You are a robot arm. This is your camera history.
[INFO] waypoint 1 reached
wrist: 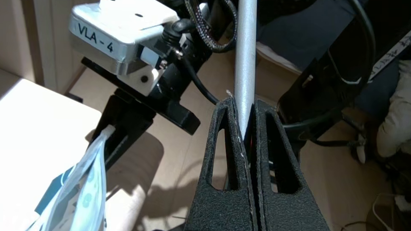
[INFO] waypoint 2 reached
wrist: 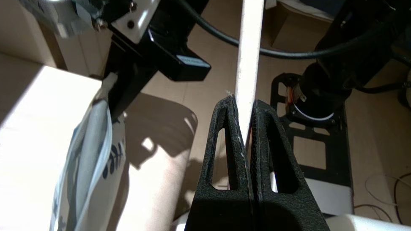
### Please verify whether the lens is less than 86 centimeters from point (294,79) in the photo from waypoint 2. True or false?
true

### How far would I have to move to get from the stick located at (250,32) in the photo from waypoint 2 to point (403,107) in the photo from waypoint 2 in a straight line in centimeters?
165.5

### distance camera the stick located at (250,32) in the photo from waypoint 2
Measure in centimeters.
11.9

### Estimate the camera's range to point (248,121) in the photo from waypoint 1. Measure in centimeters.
11.8

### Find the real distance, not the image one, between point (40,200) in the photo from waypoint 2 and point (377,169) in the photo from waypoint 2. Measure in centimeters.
129.9

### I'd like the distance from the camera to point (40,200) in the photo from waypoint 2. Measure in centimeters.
28.3

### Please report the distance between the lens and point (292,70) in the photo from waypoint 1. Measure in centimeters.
130.1

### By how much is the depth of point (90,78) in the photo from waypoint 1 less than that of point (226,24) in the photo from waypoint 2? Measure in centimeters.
20.9

